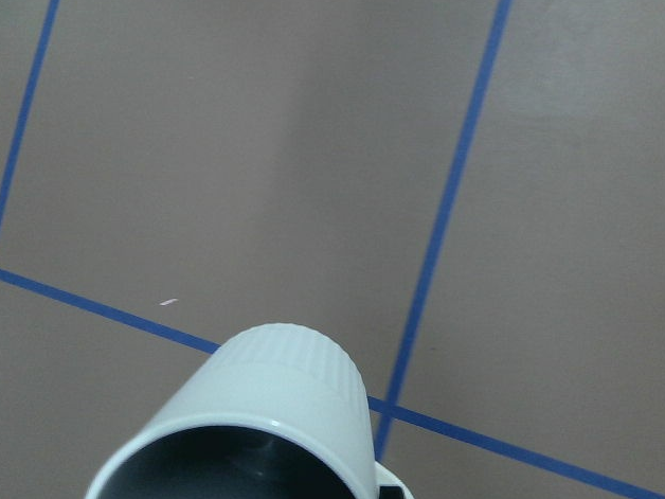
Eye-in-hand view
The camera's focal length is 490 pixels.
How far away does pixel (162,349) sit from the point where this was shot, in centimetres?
approximately 42.6 centimetres
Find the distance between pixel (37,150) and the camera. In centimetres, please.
approximately 45.4 centimetres
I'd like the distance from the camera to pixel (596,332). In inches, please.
approximately 14.5 inches
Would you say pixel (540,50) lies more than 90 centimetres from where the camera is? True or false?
false
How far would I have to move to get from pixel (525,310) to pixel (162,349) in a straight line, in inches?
approximately 11.9 inches
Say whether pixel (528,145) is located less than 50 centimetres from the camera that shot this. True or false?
true
